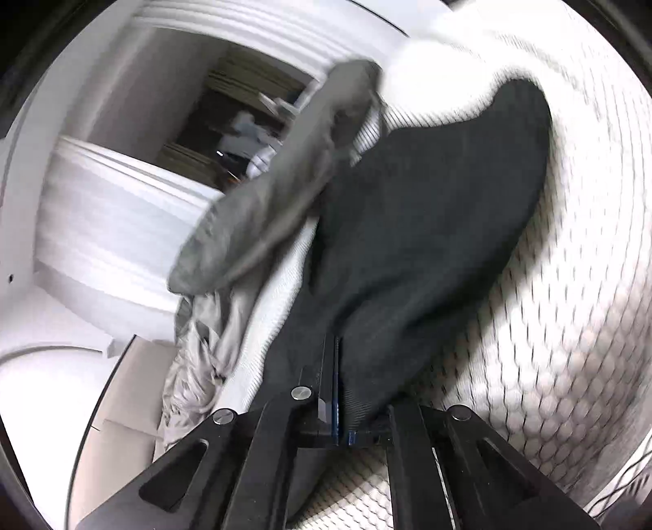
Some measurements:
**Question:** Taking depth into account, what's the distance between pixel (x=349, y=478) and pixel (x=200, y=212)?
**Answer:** 1.829 m

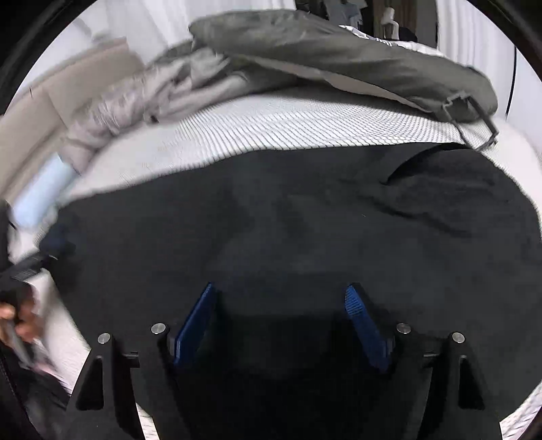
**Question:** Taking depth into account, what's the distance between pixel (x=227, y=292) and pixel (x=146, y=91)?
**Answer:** 0.872 m

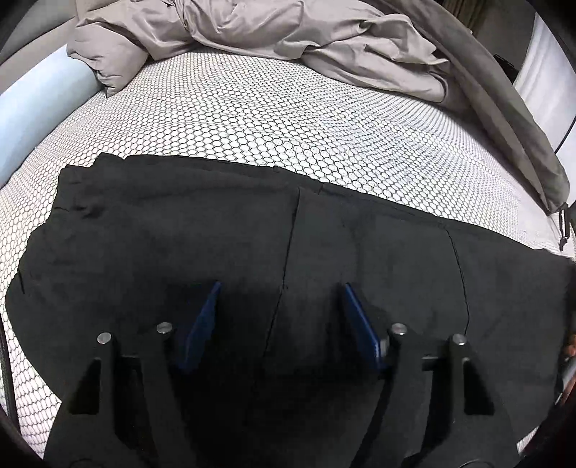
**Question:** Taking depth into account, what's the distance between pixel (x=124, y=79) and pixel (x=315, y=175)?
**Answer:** 0.488 m

